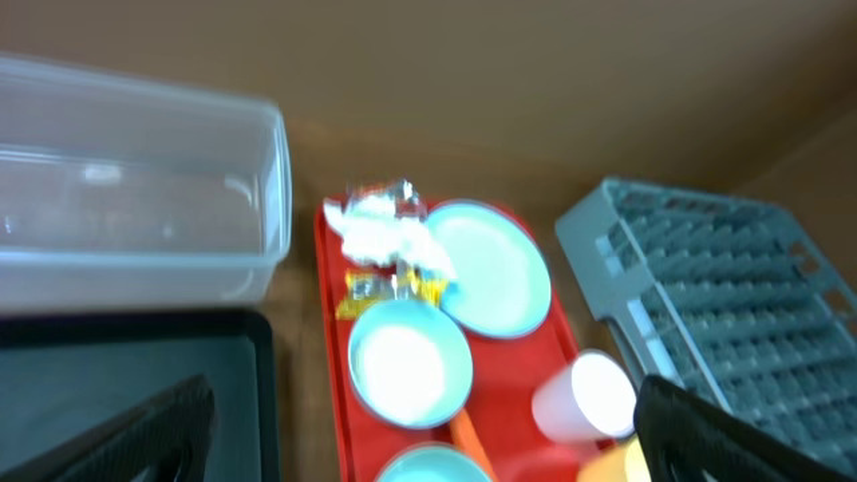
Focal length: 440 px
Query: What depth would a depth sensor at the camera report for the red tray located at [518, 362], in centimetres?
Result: The camera is 49.1 cm from the red tray located at [518, 362].
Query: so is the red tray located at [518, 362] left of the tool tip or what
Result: No
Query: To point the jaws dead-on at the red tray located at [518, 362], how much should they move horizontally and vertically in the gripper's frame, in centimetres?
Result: To line the gripper up with the red tray located at [518, 362] in its own frame, it should move 10.2 cm right and 26.6 cm down.
